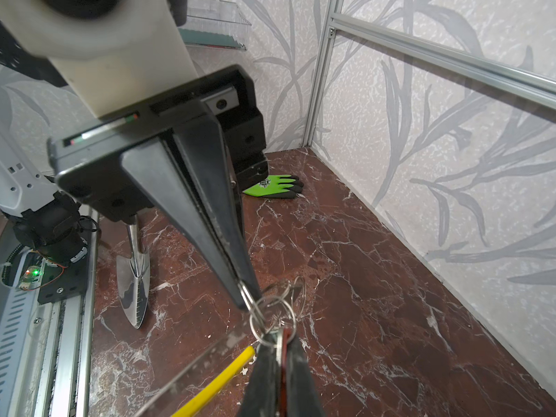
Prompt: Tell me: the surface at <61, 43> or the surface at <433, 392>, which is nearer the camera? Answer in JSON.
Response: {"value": "surface at <61, 43>"}

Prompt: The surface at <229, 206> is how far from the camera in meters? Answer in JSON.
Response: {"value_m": 0.102}

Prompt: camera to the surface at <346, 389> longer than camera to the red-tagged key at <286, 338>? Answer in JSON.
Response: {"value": true}

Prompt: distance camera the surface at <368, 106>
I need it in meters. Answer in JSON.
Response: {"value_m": 0.698}

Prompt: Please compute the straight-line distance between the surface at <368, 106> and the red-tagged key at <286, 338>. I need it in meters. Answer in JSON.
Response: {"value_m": 0.744}

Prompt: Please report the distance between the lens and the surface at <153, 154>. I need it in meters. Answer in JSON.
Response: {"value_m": 0.101}

